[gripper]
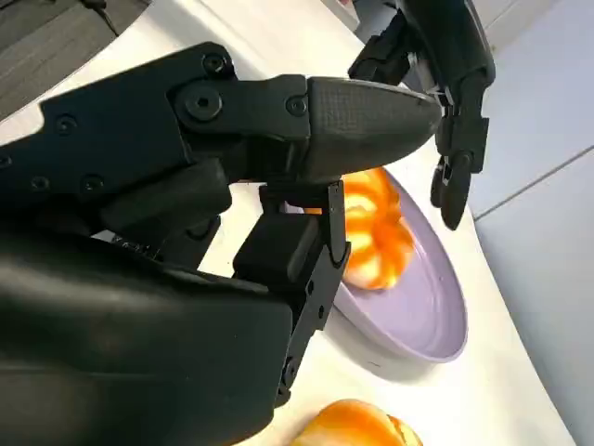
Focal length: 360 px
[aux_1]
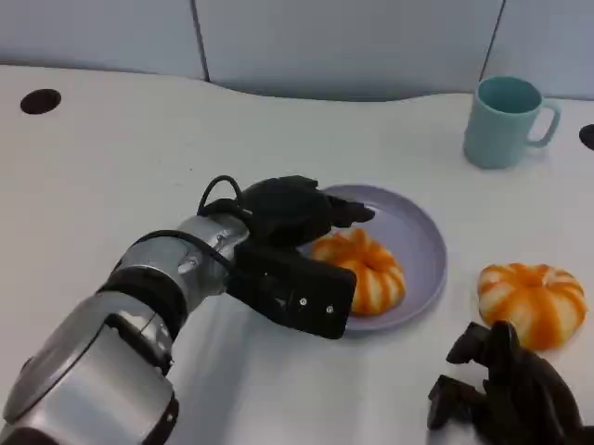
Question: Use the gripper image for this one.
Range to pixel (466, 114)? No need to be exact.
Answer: Looks like 222 mm.

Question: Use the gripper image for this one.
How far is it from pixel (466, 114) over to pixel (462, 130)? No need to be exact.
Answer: About 10 mm, straight-line.

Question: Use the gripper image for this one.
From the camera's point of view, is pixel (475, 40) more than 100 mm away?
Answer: yes

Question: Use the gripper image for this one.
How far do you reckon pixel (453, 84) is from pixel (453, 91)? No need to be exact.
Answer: ~4 mm

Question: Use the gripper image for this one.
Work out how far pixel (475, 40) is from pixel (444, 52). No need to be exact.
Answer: ~17 mm

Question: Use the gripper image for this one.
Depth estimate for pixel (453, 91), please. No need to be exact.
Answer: Looks like 220 mm.

